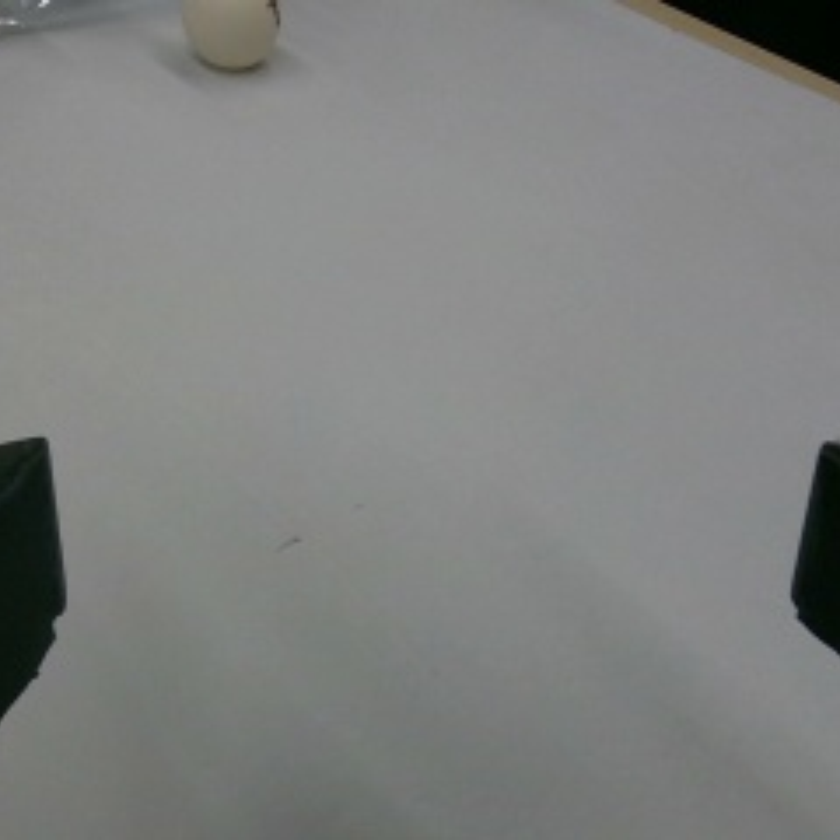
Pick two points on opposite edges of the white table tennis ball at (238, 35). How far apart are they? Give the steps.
Actual span ≈ 3.3 cm
Edge pixels: (190, 35), (274, 35)
Span in the image = 274 - 190 = 84 px
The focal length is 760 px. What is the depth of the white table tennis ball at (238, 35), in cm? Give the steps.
Distance from the camera = focal length * actual span / span in the image = 760 * 3.3 / 84 = 29.9 cm
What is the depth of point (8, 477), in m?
0.076
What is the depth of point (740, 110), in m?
0.359
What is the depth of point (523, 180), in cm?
28.9
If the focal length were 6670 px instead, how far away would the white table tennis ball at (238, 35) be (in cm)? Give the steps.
Distance from the camera = focal length * actual span / span in the image = 6670 * 3.3 / 84 = 262.0 cm
